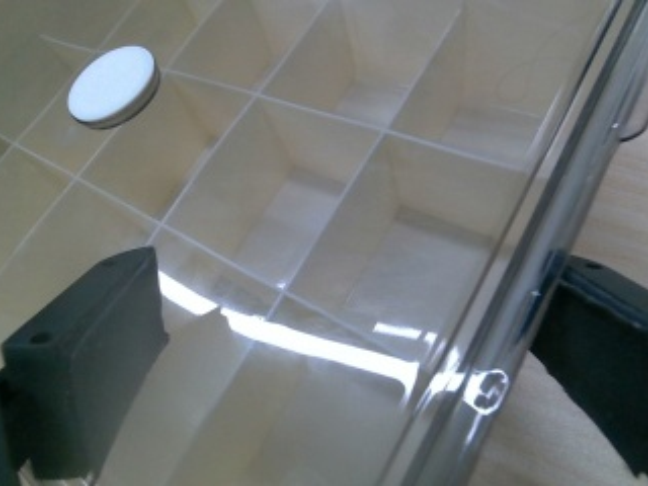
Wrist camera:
- Would you say pixel (646,203) is behind pixel (565,183), depth-wise, from the camera's view?
- yes
- Next: depth of pixel (239,329) minus depth of pixel (110,106). I need it in centimeters.
- approx. 4.5 centimeters
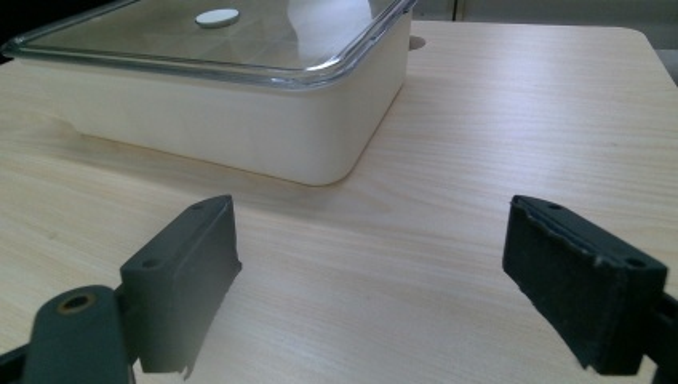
- Would you say pixel (494,167) is behind pixel (178,256), depth-wise, from the camera's view?
- yes
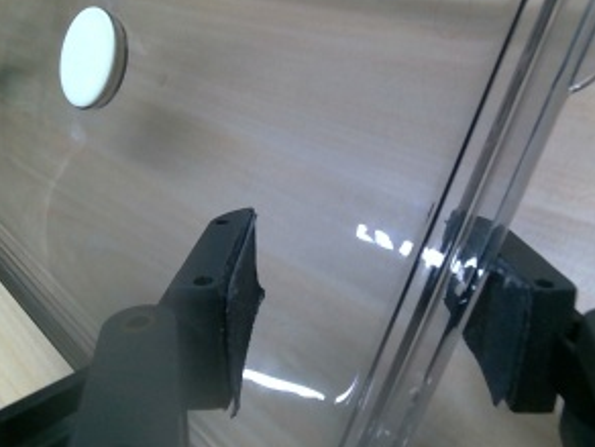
- Would you say pixel (422,182) is behind pixel (231,72), depth-wise, from the camera's view?
- no
